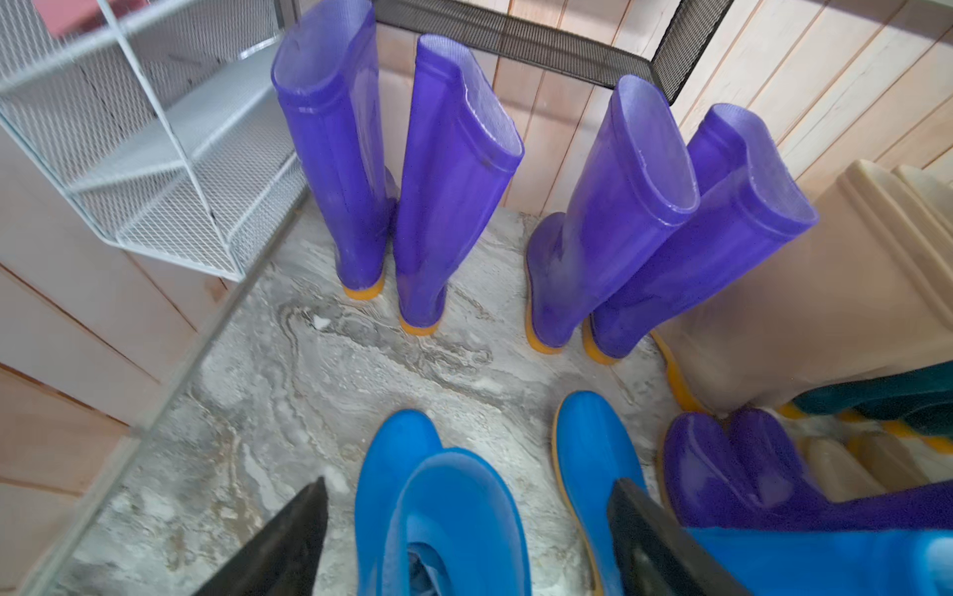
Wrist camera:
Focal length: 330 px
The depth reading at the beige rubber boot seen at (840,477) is 0.380 m.
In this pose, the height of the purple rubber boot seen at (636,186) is 0.273 m.
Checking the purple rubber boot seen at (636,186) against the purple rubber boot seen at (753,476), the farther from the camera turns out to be the purple rubber boot seen at (753,476).
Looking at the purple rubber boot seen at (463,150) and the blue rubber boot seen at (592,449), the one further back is the blue rubber boot.
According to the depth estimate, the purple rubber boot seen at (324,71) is 0.231 m from the camera.
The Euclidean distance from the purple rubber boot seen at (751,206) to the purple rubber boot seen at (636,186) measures 0.085 m.
